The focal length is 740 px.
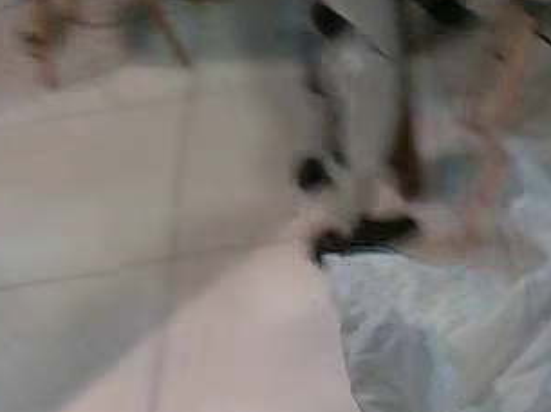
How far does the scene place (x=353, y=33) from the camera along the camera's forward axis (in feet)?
3.137

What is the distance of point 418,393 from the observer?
74 millimetres

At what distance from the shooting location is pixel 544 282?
3.01 inches

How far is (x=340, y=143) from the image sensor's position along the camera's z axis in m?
1.038

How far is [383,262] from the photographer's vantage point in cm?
9.9

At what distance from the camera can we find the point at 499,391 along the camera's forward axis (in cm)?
7.3

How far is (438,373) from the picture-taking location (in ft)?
0.244
